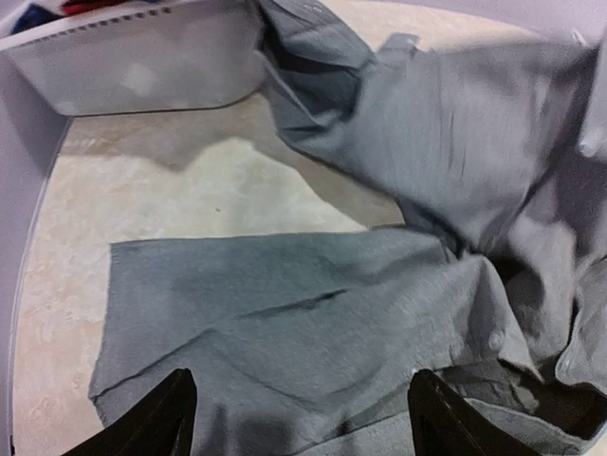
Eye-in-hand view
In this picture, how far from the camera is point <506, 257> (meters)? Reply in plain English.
The camera sees point <506, 257> at a depth of 0.210 meters.
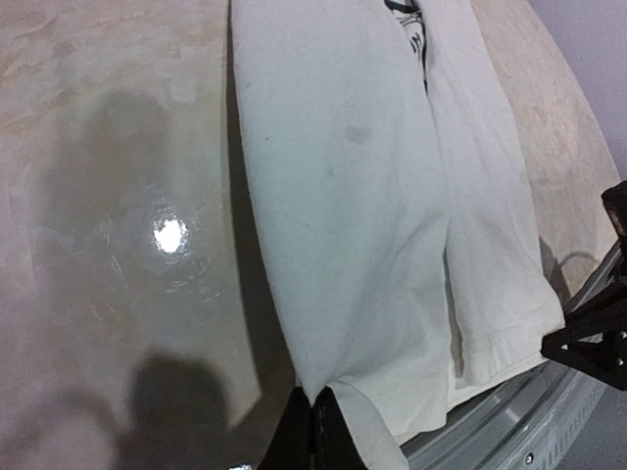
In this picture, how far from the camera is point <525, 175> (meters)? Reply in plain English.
The camera sees point <525, 175> at a depth of 0.244 meters.
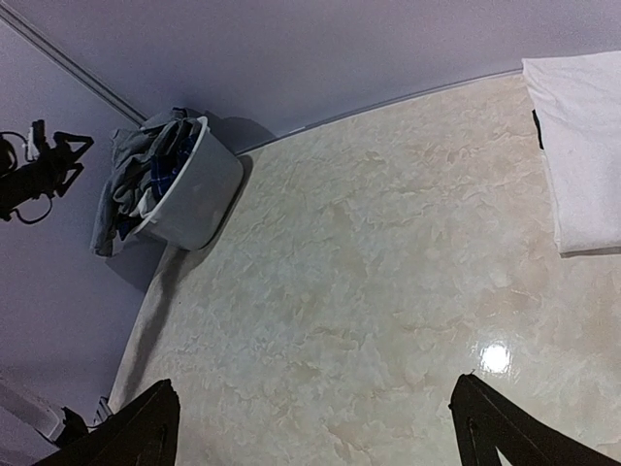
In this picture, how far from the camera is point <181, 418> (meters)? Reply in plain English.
The camera sees point <181, 418> at a depth of 0.455 meters.
